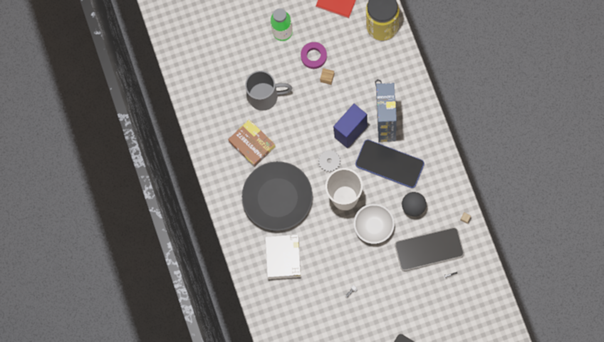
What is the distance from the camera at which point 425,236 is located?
142.95 inches

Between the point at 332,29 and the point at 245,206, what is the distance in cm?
47.4

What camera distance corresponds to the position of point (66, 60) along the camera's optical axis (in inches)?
176.85

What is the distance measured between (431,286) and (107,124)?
4.046 ft

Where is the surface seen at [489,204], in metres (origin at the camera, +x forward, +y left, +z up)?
(4.333, -0.505, -0.089)

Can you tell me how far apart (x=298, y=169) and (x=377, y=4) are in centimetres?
41.6

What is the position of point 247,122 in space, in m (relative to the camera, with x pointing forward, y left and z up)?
(3.698, 0.125, 0.110)

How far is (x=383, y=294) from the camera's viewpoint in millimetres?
3611

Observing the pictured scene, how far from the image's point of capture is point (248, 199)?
144.27 inches

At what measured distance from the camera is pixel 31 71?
4488mm

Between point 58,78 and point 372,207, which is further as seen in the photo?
point 58,78

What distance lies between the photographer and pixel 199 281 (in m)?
3.98

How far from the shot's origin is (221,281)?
14.159ft

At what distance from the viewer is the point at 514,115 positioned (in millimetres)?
4391

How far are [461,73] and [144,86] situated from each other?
2.867ft

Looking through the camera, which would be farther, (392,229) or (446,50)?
(446,50)
